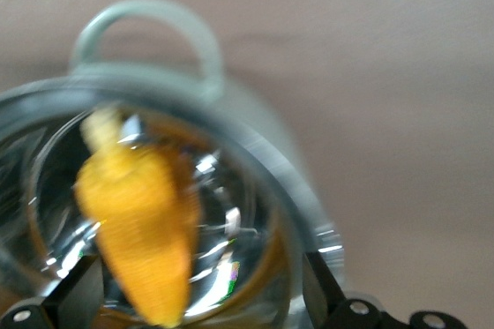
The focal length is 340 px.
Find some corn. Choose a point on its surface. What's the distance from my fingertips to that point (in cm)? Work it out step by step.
Where the fingertips would meet: at (203, 257), depth ~ 16.4 cm
Corn: at (143, 229), depth ~ 19.2 cm
Forward = object depth - fingertip depth = 19.2 - 16.4 = 2.8 cm
Right of the fingertips ~ -3.6 cm
Down from the fingertips ~ -0.6 cm
Total distance = sqrt(forward**2 + right**2 + down**2) = sqrt(2.8**2 + (-3.6)**2 + (-0.6)**2) = 4.6 cm
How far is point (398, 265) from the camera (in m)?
0.305
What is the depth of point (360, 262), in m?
0.307
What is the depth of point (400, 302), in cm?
31.5
